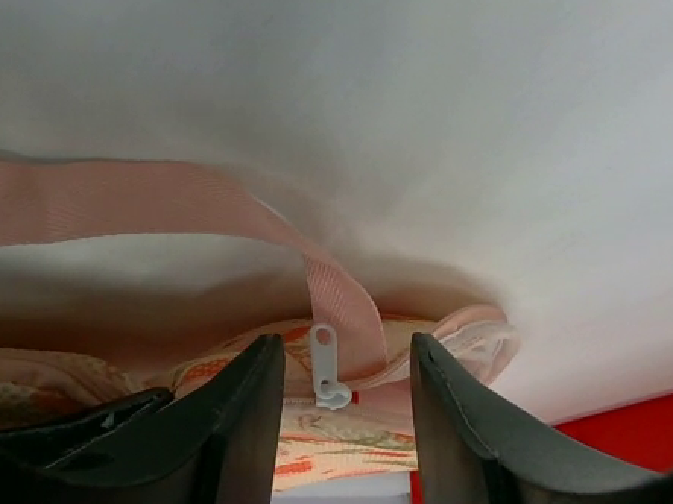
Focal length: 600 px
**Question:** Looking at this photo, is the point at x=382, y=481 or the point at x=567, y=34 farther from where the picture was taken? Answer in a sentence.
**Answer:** That's the point at x=382, y=481.

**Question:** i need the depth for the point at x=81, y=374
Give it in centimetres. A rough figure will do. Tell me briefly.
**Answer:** Depth: 19 cm.

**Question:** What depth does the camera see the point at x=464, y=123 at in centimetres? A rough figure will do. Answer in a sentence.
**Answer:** It's 14 cm away.

